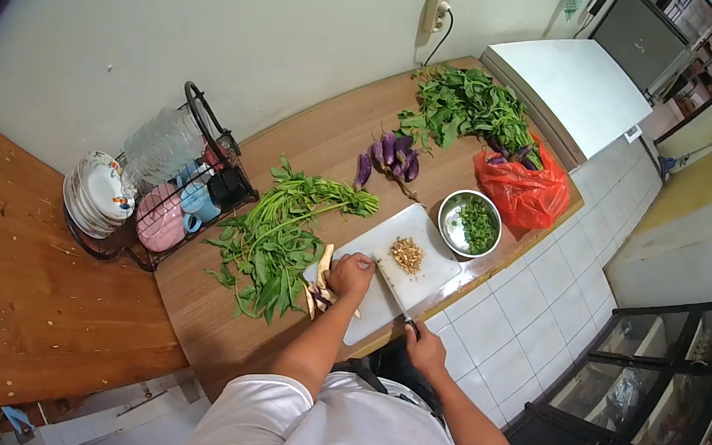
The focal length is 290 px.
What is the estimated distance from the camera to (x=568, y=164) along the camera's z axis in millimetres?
838

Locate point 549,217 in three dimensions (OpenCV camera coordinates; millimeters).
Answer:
(511, -26, 637)

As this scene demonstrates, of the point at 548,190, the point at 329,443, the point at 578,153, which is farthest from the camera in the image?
the point at 578,153

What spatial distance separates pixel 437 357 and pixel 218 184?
0.671 m

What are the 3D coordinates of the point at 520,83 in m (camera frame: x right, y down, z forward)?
(0.600, -0.542, 0.853)

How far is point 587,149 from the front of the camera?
0.741m

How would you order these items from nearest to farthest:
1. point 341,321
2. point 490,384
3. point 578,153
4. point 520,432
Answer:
point 341,321 < point 578,153 < point 520,432 < point 490,384

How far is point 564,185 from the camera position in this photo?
647 mm

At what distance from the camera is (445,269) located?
737mm

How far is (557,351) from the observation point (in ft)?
4.316

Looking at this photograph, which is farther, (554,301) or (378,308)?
(554,301)

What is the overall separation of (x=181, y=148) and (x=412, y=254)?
25.08 inches

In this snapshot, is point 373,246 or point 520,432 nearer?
point 373,246

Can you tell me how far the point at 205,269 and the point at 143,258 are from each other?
21.7 cm

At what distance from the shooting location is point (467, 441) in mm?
354

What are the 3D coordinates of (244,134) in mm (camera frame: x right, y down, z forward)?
(-358, -290, 846)

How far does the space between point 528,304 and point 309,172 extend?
1.422 meters

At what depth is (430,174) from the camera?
80.3cm

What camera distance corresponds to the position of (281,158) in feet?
2.718

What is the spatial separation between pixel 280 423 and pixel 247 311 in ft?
1.671

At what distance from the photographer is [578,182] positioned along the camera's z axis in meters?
1.649

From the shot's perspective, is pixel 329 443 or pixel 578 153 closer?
pixel 329 443

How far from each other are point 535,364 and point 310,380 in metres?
1.568
